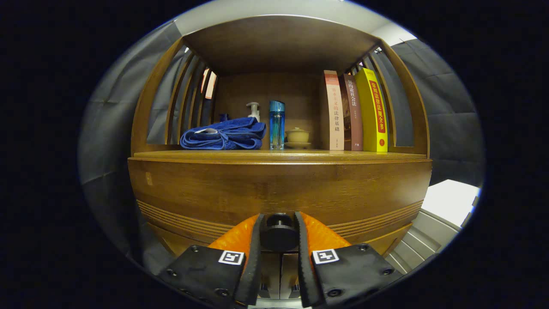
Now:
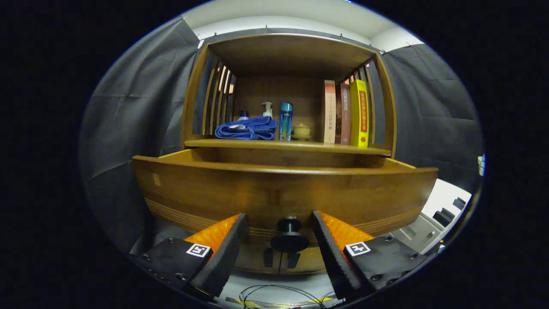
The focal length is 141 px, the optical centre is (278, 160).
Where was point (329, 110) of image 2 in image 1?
[333, 107]
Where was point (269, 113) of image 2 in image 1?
[255, 115]
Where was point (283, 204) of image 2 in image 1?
moved
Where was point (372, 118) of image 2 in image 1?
[390, 114]
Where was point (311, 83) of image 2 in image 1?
[307, 79]
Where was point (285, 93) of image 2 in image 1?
[275, 92]
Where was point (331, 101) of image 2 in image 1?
[335, 94]
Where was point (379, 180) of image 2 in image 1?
moved
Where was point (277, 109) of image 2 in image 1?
[265, 110]
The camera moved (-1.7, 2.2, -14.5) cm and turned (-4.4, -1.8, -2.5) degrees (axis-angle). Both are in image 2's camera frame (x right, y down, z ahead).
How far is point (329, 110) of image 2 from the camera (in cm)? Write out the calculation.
Match in image 1: (333, 107)
Lens distortion: too large to triangulate
Depth by eye ~ 46.7 cm
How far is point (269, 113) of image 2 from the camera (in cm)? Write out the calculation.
Match in image 1: (255, 115)
Lens distortion: too large to triangulate
Depth by eye ~ 62.0 cm
